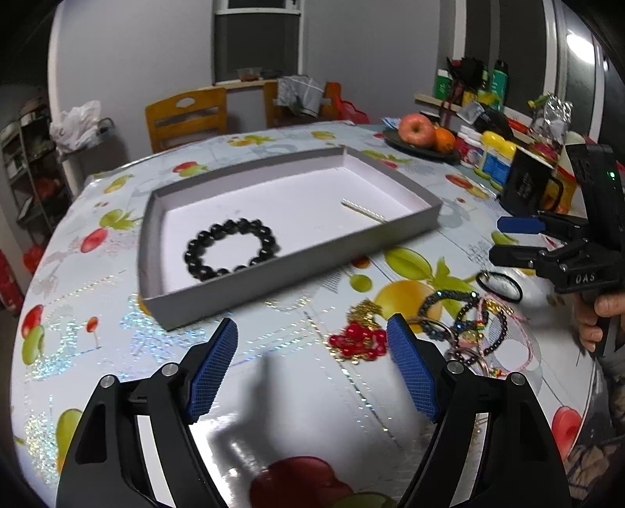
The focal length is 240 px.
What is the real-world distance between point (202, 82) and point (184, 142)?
34.3 centimetres

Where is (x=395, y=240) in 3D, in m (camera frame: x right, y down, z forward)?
(0.080, -0.017, 0.224)

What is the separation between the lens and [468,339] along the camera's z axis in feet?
0.476

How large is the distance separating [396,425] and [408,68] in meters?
1.374

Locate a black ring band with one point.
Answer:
(499, 285)

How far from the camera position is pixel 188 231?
238mm

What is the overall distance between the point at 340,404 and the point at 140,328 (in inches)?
6.20

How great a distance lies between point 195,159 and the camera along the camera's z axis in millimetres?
424

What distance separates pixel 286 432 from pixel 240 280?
0.100 meters

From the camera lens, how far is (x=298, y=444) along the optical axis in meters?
0.103

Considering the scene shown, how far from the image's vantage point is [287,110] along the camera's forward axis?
1.073 m

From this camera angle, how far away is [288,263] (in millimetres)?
166

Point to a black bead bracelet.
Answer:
[231, 250]

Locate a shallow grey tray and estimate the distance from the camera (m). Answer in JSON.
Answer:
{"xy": [218, 303], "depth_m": 0.158}

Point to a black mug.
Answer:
(527, 187)

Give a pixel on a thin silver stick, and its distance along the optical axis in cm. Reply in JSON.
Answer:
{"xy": [363, 210], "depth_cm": 26.8}

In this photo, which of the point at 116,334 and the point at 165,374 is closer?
the point at 165,374

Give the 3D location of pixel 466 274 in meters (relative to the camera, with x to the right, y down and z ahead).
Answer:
(0.154, 0.016, 0.205)

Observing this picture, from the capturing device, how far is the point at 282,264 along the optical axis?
0.540 feet

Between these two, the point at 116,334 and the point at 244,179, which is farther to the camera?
the point at 244,179

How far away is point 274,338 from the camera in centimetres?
15.5
